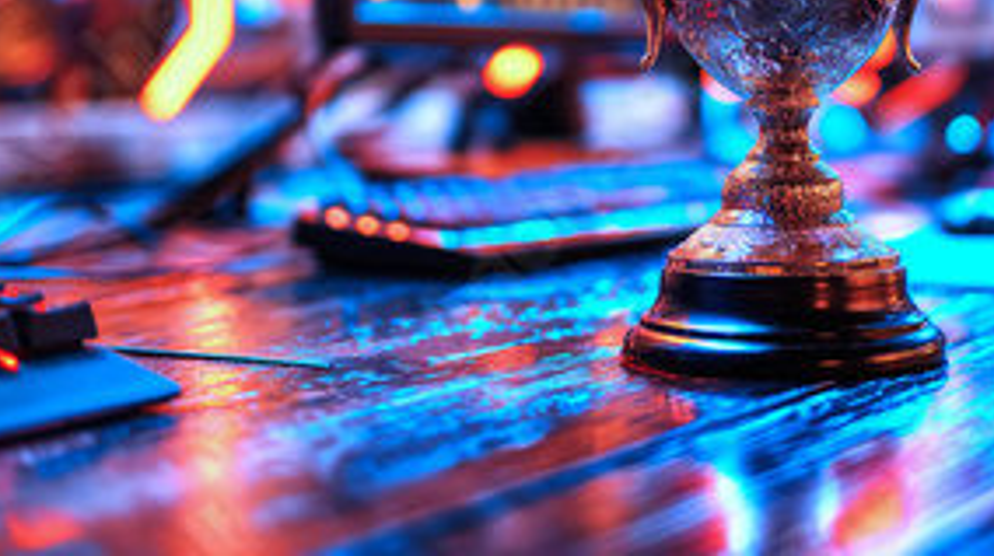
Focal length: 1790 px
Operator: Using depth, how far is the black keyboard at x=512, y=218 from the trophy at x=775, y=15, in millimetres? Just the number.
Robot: 328
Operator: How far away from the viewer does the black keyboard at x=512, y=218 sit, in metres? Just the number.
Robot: 1.073
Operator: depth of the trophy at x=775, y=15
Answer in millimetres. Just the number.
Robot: 800
